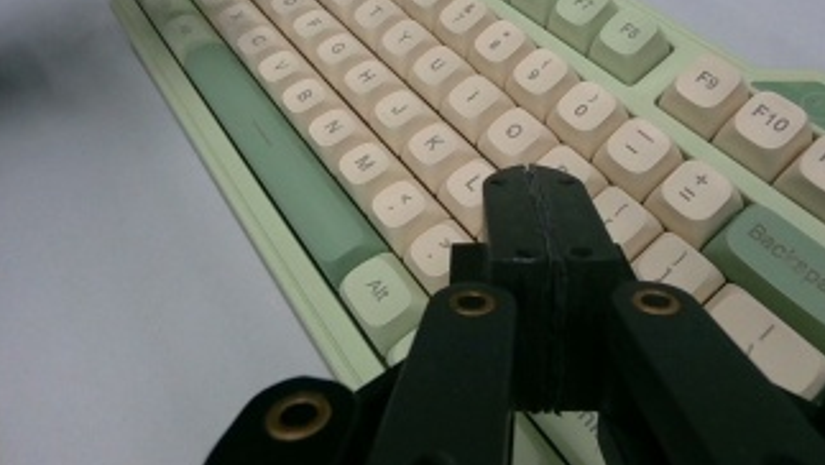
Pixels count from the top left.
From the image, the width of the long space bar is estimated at 1.7 cm.
